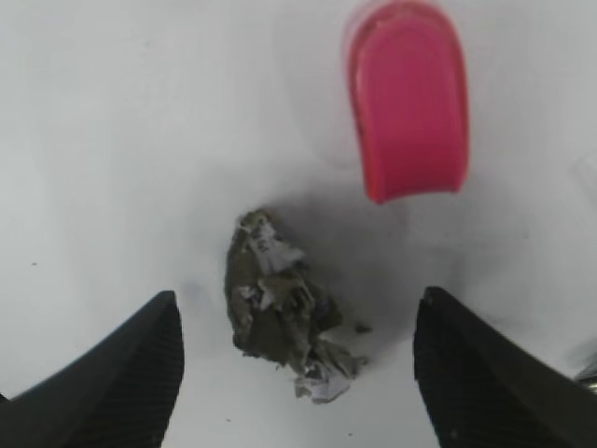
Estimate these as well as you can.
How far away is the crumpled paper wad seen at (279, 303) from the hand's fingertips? 0.5in
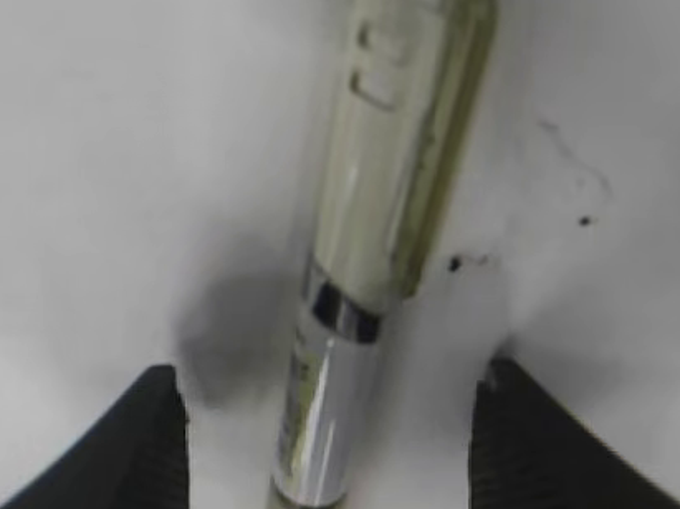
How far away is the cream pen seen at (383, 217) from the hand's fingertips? 1.4in
